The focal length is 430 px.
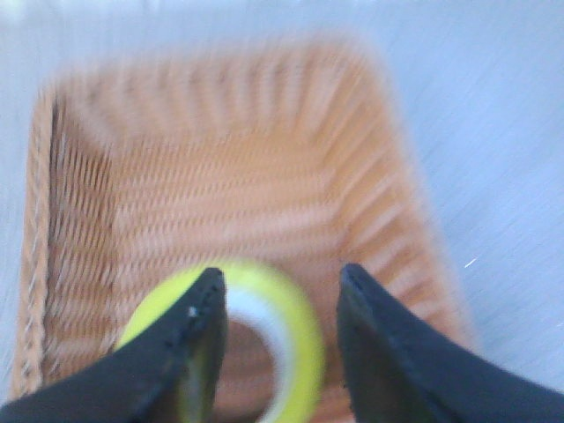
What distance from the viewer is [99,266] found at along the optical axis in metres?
0.30

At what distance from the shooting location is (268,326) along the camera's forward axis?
9.58 inches

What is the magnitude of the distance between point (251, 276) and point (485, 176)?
0.761ft

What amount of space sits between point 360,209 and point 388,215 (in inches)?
1.04

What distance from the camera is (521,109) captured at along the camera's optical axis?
1.349 ft

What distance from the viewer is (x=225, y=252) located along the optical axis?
0.32 metres

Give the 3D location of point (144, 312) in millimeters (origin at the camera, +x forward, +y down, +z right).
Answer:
(262, 71, -83)

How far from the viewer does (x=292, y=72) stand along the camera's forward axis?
1.052 feet

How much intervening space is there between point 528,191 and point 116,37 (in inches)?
15.36

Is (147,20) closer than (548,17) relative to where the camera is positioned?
Yes

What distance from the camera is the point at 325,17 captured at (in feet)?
1.45

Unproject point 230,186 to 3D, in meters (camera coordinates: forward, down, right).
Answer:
(0.337, -0.006, -0.041)

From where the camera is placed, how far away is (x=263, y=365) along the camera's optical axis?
0.935 ft

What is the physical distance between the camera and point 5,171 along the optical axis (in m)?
0.34

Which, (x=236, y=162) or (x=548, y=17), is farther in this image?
(x=548, y=17)

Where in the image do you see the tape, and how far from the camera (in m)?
(304,339), 0.245 m

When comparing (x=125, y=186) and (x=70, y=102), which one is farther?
(x=125, y=186)

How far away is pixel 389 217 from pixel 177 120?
171 millimetres
